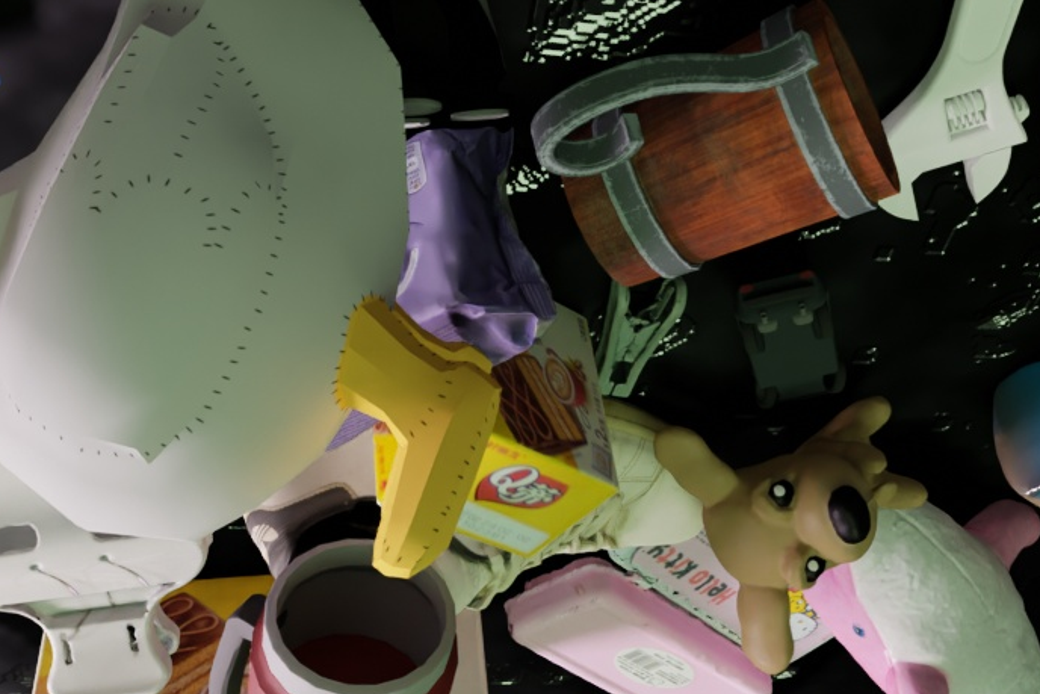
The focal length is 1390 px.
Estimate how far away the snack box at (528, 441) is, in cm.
60.0
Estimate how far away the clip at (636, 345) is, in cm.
64.4
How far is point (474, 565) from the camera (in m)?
0.623
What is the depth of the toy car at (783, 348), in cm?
65.0
